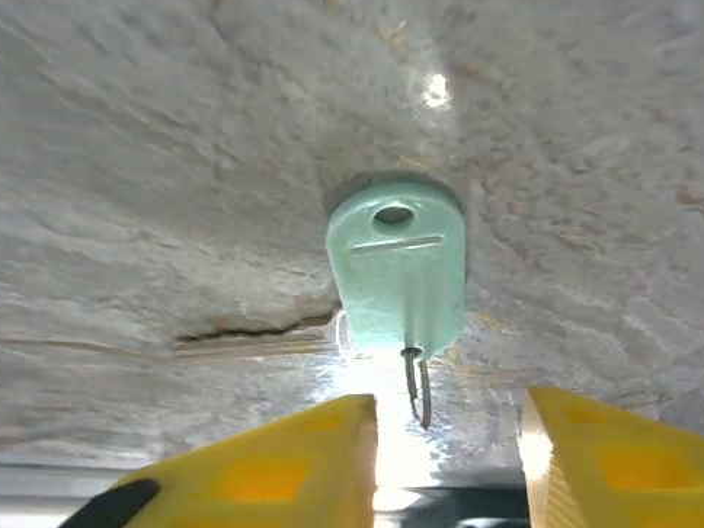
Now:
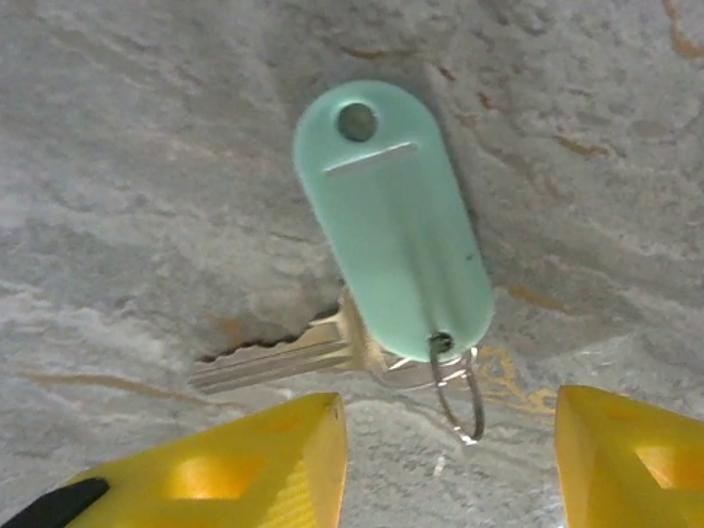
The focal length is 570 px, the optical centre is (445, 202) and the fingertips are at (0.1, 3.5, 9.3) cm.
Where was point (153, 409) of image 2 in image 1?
[123, 363]
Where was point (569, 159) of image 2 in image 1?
[560, 250]
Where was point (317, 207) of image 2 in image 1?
[336, 269]
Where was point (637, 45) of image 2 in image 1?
[651, 191]
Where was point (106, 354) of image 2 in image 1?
[81, 329]
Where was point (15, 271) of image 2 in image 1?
out of view
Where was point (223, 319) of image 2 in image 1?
[211, 315]
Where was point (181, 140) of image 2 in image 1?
[202, 198]
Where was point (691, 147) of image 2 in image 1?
[654, 252]
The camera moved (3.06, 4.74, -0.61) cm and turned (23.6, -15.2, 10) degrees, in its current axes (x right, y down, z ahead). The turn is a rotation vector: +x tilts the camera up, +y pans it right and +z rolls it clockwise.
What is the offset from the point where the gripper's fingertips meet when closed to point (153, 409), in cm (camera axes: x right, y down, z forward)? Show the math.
Match in image 1: (123, 363)
Lens distortion: small
Without the rotation = (123, 363) rotated by (-23.6, 15.2, -10) degrees = (306, 683)
Shift in y = 683 - 409 = 274 px
Pixels from centre = 683 - 202 = 481 px
Depth = (focal length × move down - pixels from centre × move ahead) / shift = (570 × 4.74 - 481 × (-0.61)) / 274 = (2701.8 - (-293.41)) / 274 = 2995.21 / 274 = 10.9 cm
Right of the camera = (x - centre x) × depth / focal length = (153 - 445) × 10.9 / 570 = -5.6 cm
Down from the camera = (y - centre y) × depth / focal length = (409 - 202) × 10.9 / 570 = 4.0 cm
From the fingertips = (right, down, depth) - fingertips = (-5.6, 4.0, 10.9) - (0.1, 3.5, 9.3) = (-5.7, 0.5, 1.6) cm
If I closed now, would that point be between the fingertips? no
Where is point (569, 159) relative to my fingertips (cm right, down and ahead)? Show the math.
Match in image 1: (560, 250)
Lens distortion: small
Without the rotation = (560, 250) rotated by (-23.6, 15.2, -10) degrees = (793, 488)
Shift in y = 488 - 159 = 329 px
Pixels from centre = 488 - 202 = 286 px
Depth = (focal length × move down - pixels from centre × move ahead) / shift = (570 × 4.74 - 286 × (-0.61)) / 329 = (2701.8 - (-174.46)) / 329 = 2876.26 / 329 = 8.7 cm
Right of the camera = (x - centre x) × depth / focal length = (569 - 445) × 8.7 / 570 = 1.9 cm
Down from the camera = (y - centre y) × depth / focal length = (159 - 202) × 8.7 / 570 = -0.7 cm
From the fingertips = (right, down, depth) - fingertips = (1.9, -0.7, 8.7) - (0.1, 3.5, 9.3) = (1.8, -4.2, -0.6) cm
If I closed now, would that point be between the fingertips? no
